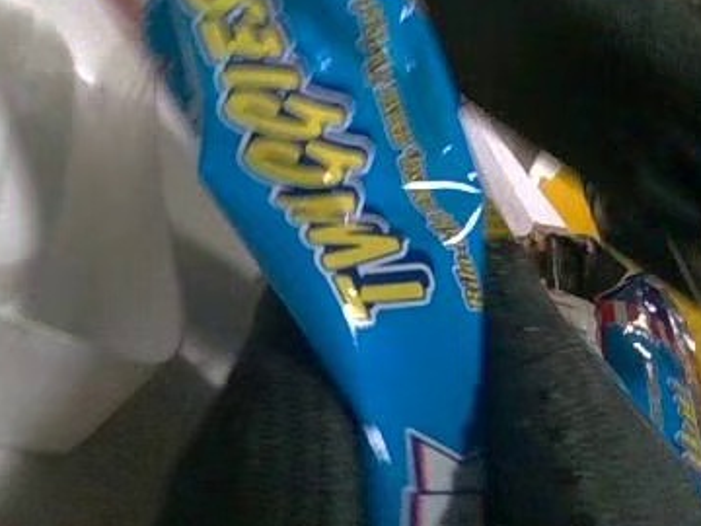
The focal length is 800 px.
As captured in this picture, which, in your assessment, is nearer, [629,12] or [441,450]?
[441,450]

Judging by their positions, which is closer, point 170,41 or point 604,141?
point 170,41

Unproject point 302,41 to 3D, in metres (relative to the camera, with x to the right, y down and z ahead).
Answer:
(-0.005, -0.021, 0.074)

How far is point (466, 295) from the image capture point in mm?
69

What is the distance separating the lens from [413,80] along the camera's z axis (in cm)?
7.5

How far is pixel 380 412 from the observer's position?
0.063 metres

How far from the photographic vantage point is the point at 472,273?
2.77 inches

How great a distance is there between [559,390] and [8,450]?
0.276 ft

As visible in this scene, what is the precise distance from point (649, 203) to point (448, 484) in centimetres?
6.8

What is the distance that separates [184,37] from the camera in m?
0.076

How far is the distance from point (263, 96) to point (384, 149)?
12 mm

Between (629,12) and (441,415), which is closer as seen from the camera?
(441,415)

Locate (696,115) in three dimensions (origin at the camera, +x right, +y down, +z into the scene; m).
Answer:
(0.046, -0.020, 0.107)

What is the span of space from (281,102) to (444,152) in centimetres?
1.6

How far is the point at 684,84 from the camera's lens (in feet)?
0.343

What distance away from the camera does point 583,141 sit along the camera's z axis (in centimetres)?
11.2

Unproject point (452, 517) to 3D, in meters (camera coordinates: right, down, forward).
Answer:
(0.008, 0.020, 0.062)

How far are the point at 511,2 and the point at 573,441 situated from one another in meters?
0.064

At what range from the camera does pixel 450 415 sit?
65mm

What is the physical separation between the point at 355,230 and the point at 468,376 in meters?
0.016

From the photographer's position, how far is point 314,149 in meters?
0.071
